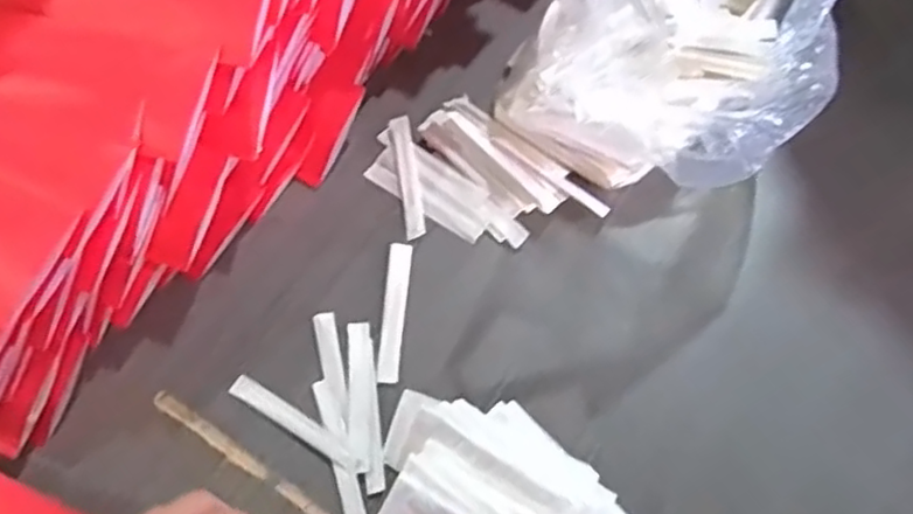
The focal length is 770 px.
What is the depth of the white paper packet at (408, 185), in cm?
52.5
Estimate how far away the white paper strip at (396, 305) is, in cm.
48.4
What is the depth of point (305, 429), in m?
0.454
